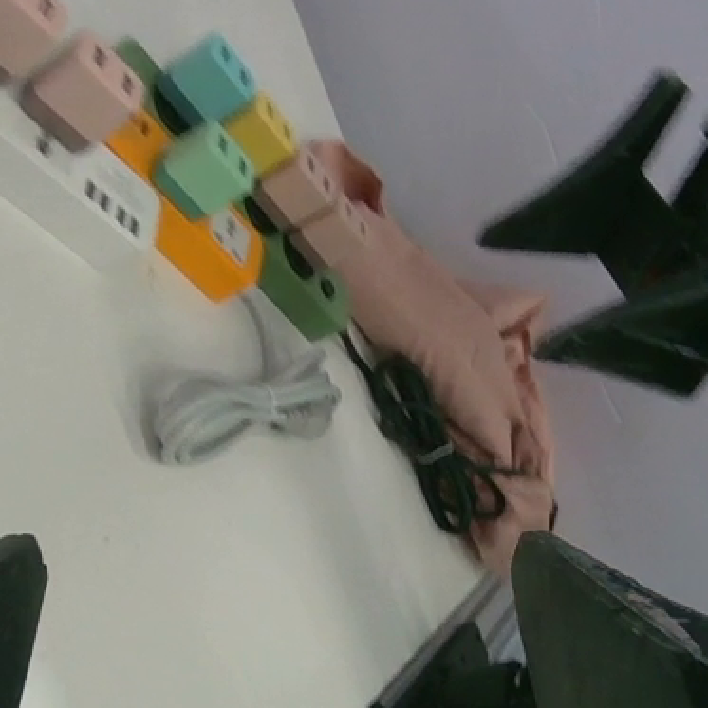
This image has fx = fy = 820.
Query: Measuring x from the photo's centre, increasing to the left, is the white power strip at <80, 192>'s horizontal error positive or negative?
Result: positive
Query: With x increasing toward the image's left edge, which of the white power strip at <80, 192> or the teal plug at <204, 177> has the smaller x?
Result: the teal plug
